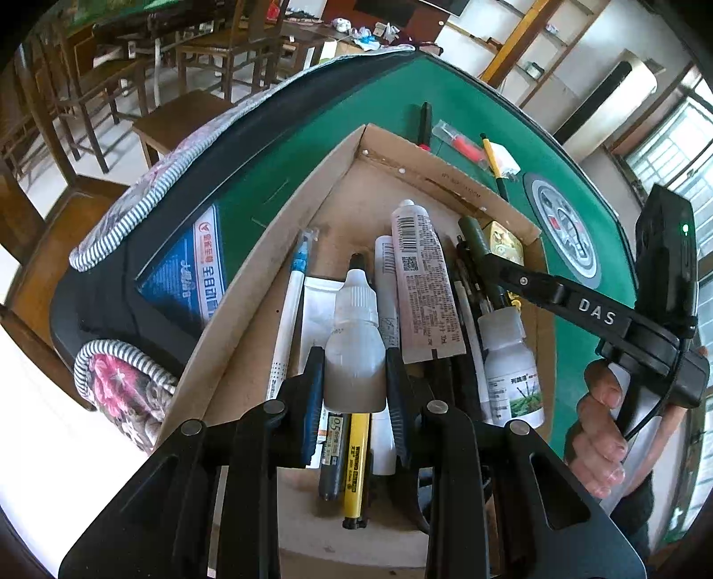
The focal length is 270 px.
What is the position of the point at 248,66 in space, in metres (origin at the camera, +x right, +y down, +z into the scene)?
(-0.691, -1.496, 1.263)

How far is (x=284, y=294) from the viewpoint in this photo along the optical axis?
15.3cm

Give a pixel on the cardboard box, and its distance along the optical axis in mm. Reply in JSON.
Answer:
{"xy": [285, 223], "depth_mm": 142}

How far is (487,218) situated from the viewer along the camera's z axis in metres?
0.233

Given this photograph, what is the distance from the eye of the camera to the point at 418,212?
0.165 meters

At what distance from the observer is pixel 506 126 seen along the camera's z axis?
444 millimetres

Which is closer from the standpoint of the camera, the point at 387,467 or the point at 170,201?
the point at 387,467

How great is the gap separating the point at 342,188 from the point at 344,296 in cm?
11.9

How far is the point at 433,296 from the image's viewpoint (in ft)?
0.497

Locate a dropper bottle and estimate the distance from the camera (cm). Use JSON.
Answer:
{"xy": [354, 352], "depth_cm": 10.5}

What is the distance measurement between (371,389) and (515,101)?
8.252 ft

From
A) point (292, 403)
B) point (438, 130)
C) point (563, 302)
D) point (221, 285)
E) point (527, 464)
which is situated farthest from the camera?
point (438, 130)

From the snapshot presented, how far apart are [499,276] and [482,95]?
62.9 centimetres

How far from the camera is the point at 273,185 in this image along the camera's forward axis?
191 mm

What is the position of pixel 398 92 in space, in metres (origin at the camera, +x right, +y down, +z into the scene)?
(0.068, -0.301, 0.331)

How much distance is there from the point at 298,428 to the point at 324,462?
0.184 feet

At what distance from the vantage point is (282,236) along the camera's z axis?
14.3cm

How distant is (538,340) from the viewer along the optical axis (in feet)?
0.584

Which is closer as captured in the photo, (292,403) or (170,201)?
(292,403)
